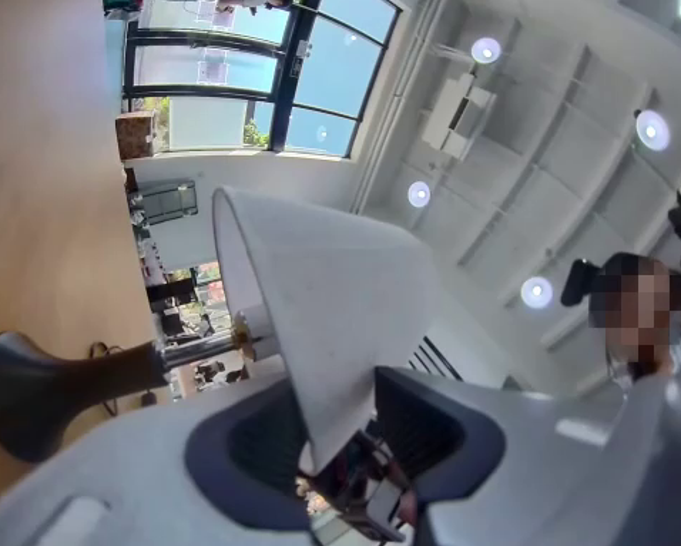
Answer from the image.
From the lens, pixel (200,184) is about 9.6 feet away.
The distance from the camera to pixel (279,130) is 10.7 feet.
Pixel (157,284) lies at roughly 11.3 feet from the camera.
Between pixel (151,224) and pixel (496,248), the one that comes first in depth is pixel (151,224).
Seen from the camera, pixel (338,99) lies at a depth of 11.2 feet.
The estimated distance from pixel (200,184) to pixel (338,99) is 9.8 feet.
